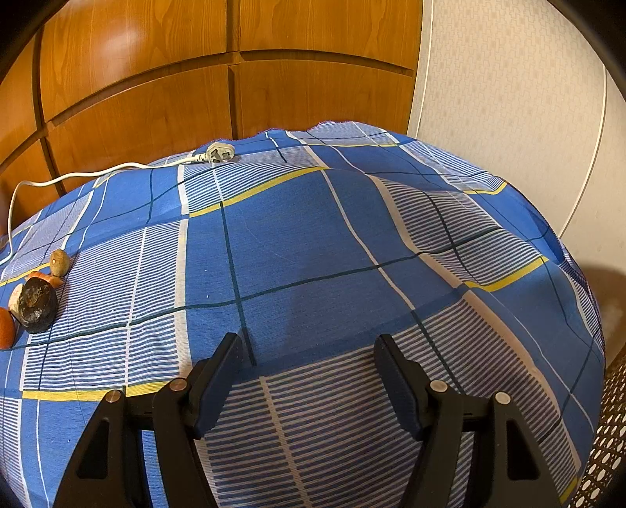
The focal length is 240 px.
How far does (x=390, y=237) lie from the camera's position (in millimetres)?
183

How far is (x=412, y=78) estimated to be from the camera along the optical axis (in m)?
0.38

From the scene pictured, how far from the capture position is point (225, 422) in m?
0.09

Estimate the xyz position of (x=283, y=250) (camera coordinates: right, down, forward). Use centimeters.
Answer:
(-1.8, -1.6, 16.9)

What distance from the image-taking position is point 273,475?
0.238ft

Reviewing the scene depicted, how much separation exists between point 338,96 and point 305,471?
20.49 inches

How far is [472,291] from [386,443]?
10.8cm

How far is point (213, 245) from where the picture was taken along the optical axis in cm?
17.0

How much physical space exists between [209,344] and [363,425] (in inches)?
3.43

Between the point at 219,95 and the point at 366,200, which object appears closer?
the point at 366,200

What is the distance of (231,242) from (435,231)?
16.4 centimetres

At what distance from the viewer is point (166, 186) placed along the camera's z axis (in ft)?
0.70

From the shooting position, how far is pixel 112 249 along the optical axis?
6.52 inches

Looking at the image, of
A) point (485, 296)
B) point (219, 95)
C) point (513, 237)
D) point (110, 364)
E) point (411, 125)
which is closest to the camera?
point (110, 364)

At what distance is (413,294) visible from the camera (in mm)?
144

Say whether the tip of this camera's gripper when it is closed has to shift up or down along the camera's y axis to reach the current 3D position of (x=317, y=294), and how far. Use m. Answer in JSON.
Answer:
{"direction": "up", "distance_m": 0.024}

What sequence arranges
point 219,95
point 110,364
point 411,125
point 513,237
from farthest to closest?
point 411,125 → point 219,95 → point 513,237 → point 110,364

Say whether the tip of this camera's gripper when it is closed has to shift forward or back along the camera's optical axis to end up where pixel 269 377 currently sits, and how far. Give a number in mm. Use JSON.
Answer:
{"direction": "back", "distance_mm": 23}

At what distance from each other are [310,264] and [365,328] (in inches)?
2.26

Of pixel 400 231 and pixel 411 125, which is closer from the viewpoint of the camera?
pixel 400 231

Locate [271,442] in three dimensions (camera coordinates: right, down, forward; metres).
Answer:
(-0.016, 0.073, 0.084)

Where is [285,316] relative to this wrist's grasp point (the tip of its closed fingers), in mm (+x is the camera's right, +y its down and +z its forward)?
(-14, -12, 3)

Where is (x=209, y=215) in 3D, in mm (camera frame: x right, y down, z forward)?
(-88, -51, 198)

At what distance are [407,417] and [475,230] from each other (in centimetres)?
17.2

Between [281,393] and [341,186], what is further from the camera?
[341,186]

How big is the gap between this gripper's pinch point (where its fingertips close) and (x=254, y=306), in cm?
3.7

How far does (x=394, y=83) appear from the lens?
378mm
